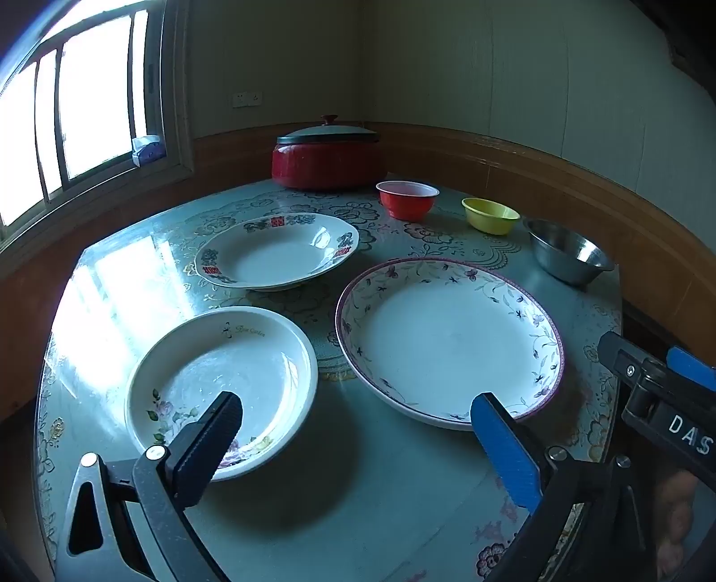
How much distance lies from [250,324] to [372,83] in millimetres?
1868

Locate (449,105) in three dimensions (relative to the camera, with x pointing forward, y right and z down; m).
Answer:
(1.101, 0.498, -1.104)

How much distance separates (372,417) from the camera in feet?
0.612

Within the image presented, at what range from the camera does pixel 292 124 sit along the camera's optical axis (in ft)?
4.113

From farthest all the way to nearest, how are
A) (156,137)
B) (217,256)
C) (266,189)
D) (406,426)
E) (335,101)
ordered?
1. (335,101)
2. (156,137)
3. (266,189)
4. (217,256)
5. (406,426)

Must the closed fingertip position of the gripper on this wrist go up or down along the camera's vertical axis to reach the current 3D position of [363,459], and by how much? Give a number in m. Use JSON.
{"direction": "down", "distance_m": 0.060}

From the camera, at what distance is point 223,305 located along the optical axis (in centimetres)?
28.2

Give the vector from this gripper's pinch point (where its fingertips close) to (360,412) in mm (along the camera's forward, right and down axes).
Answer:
(59, 3, 37)

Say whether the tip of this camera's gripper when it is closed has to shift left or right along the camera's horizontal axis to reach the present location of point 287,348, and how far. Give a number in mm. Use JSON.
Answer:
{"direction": "left", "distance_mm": 53}

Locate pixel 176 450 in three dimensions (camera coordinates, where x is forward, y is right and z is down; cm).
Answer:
(6.2, -5.4, 4.1)

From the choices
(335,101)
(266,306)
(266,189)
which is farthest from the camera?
(335,101)

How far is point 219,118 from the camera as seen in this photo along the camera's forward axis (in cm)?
97.7

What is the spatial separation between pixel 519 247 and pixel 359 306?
356mm

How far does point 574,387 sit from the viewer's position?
7.67 inches

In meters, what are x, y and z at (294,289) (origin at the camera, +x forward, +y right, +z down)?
(0.305, -0.070, -0.026)

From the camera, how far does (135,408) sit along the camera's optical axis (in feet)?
0.473

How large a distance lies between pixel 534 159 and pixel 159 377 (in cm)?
146.9

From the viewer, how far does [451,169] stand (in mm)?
1308

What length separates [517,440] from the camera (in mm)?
68

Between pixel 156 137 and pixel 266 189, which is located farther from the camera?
pixel 156 137

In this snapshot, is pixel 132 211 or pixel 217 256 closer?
pixel 217 256

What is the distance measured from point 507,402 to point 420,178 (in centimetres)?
159.4

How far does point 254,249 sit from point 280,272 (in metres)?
0.073

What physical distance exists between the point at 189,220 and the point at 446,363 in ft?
1.989

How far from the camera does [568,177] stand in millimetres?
848

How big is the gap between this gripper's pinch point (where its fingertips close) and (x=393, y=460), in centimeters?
7.2

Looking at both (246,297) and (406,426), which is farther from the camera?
(246,297)
